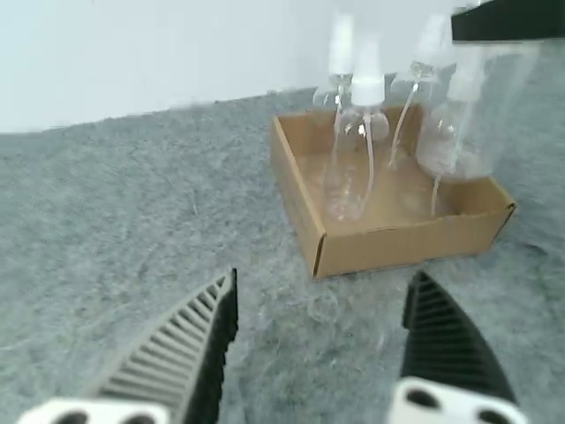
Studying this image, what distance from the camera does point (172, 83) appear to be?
553 mm

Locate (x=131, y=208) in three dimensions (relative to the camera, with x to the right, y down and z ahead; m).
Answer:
(-0.147, -0.006, 0.391)

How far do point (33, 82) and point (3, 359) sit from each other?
0.360 metres

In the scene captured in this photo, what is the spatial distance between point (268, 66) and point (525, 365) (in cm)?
47.7

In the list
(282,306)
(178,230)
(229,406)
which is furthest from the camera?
(178,230)

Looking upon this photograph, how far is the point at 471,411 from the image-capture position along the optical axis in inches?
2.76

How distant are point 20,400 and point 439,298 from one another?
0.282 metres

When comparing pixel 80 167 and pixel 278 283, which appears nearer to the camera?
pixel 278 283

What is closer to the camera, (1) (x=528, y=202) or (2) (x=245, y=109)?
(1) (x=528, y=202)

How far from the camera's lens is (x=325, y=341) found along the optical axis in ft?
0.931

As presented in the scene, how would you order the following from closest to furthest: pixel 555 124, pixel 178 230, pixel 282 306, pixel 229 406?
1. pixel 229 406
2. pixel 282 306
3. pixel 178 230
4. pixel 555 124

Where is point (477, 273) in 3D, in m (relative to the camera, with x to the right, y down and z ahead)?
(0.162, 0.048, 0.331)

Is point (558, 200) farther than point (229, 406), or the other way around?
point (558, 200)

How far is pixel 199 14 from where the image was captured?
20.06 inches

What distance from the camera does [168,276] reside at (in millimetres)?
334

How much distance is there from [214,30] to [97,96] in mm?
179

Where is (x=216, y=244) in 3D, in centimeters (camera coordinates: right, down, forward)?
(-5.8, 2.7, 35.9)

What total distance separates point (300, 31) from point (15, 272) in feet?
1.484

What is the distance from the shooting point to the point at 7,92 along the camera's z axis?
1.617ft

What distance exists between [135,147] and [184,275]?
203 millimetres

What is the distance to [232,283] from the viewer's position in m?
0.118

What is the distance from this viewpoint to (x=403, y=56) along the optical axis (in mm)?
625

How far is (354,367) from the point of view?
0.270 m
